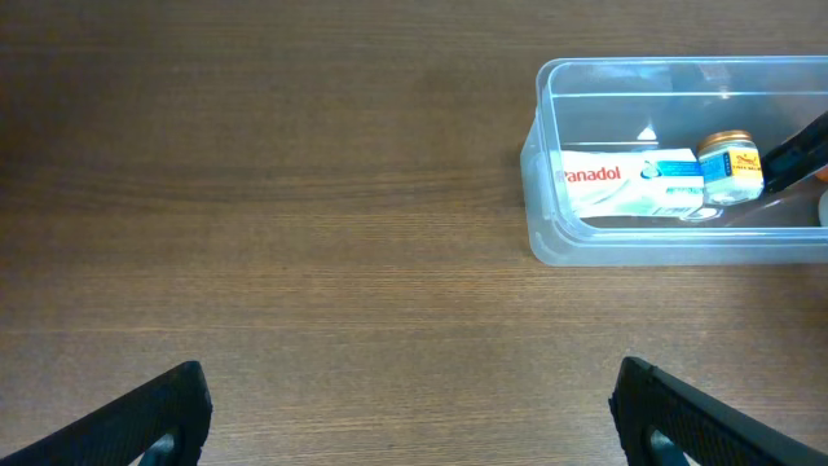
Give the along-axis distance from the fingertip plane to the container near (622, 105). In cm, please. Reply in plain English.
Roughly 26.9 centimetres ahead of the tips.
What is the two-direction offset between the gripper axis and the container near (622, 105) (cm)? Reply in plain English.
16.3 centimetres to the right and 1.9 centimetres up in the tool frame.
